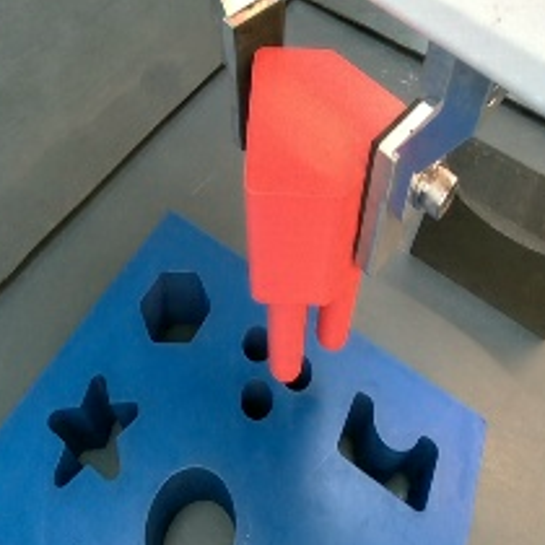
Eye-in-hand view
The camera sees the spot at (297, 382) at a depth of 10.3 inches.
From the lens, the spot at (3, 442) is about 8.3 inches away.
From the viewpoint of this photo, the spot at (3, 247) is 12.1 inches away.
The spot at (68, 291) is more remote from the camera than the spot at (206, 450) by 3.8 inches.
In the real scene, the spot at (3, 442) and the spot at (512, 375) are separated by 13.1 inches, point to point.
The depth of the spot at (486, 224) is 11.5 inches.
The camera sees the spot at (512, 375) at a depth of 11.9 inches.
